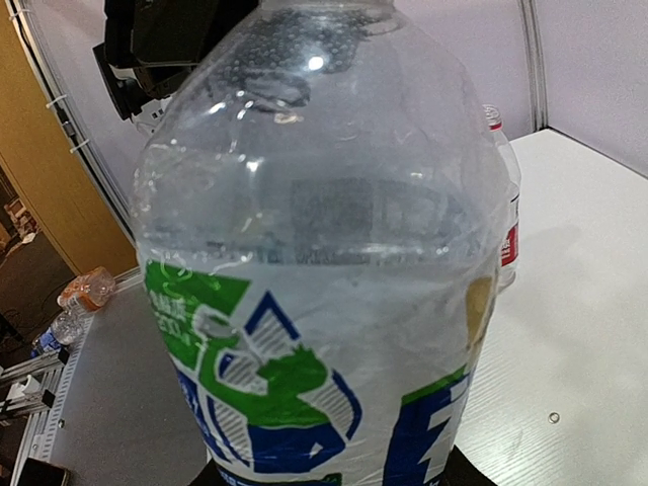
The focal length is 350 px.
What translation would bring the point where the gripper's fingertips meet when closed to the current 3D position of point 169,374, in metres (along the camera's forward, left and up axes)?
(0.389, 0.229, -0.151)

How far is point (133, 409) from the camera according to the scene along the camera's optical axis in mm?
443

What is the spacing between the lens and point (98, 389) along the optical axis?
50.2 centimetres

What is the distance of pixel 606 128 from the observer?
1.710ft

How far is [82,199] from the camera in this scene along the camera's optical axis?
48.50 inches

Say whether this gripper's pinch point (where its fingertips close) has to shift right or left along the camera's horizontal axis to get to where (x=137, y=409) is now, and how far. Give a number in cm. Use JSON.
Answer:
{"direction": "left", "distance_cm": 27.4}

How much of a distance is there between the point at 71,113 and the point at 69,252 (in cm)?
107.0

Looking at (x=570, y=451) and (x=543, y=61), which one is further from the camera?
(x=543, y=61)

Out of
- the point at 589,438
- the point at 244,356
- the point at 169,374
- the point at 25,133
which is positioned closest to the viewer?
the point at 244,356

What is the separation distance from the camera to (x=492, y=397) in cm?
30.7

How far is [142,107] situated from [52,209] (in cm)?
123.3

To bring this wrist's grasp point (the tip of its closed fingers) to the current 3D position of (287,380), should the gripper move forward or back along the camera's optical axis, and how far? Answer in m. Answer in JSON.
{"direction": "back", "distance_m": 0.041}

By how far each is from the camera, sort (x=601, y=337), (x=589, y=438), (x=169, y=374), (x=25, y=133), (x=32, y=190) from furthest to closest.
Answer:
(x=32, y=190) > (x=25, y=133) > (x=169, y=374) > (x=601, y=337) > (x=589, y=438)

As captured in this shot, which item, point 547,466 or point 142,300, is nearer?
point 547,466

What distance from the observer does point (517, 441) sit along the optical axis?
25.8 cm

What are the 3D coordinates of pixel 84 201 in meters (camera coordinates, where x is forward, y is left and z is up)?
(1.237, 0.972, 0.174)

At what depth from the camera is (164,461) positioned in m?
0.36

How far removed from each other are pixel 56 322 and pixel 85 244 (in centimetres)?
89.5

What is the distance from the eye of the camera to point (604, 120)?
1.699ft

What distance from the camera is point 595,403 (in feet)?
0.81

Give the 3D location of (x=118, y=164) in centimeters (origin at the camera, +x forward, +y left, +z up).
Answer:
(65.0, 42.1, 16.8)

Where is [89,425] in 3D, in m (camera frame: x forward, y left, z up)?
(0.439, 0.376, -0.303)

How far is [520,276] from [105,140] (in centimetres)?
78.5

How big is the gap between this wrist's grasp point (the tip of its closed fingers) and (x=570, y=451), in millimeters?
306

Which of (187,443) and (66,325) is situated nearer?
(187,443)

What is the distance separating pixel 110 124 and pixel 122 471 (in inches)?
24.72

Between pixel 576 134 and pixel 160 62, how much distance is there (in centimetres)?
85.9
